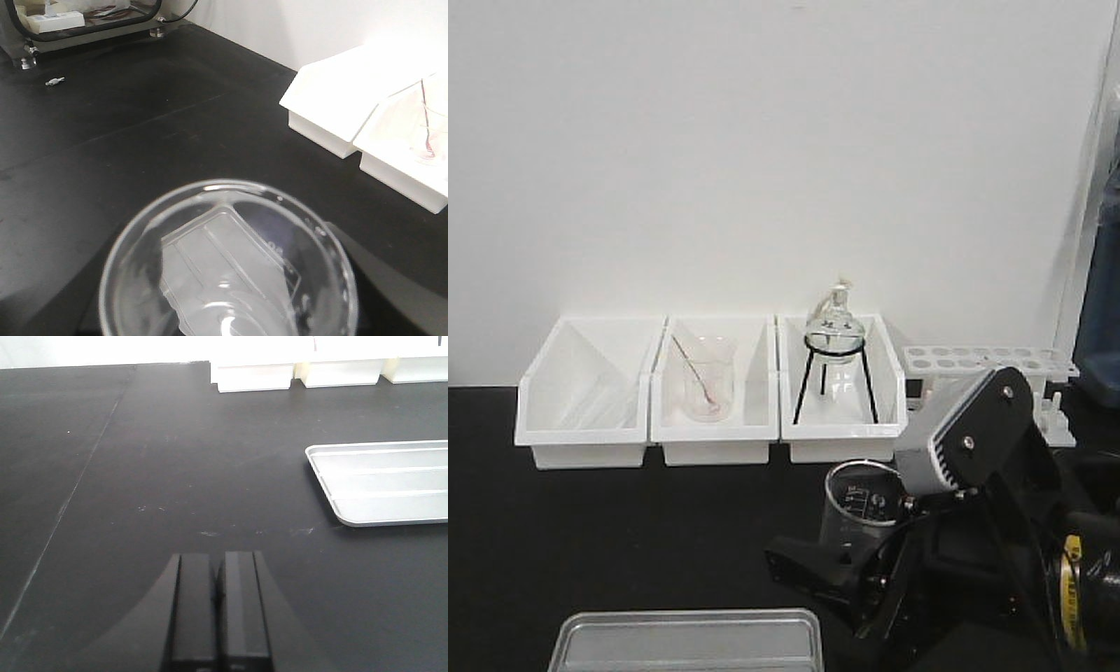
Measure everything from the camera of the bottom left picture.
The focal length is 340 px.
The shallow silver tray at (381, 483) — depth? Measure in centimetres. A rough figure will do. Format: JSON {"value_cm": 37}
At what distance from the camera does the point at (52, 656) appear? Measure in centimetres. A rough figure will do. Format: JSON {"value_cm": 23}
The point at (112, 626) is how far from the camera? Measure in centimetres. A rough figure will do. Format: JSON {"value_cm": 25}
